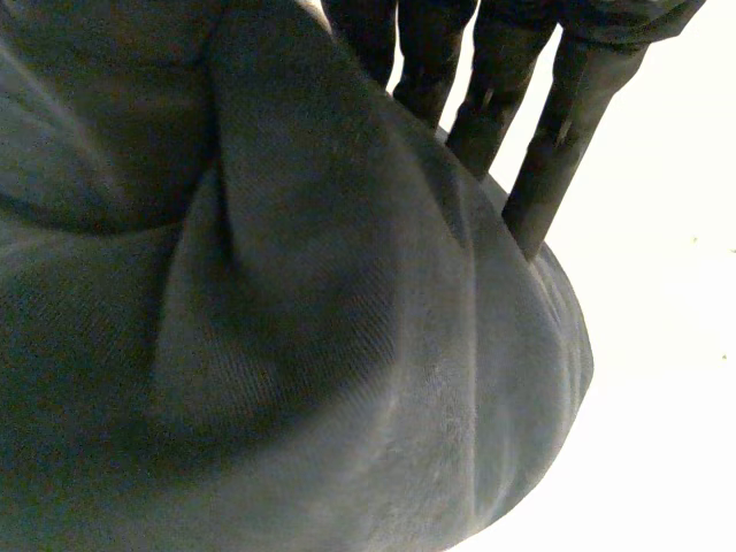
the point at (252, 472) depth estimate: 6.1 cm
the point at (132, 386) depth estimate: 6.3 cm
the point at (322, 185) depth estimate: 7.2 cm
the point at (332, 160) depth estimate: 7.3 cm
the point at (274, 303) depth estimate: 6.9 cm
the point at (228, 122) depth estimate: 6.9 cm
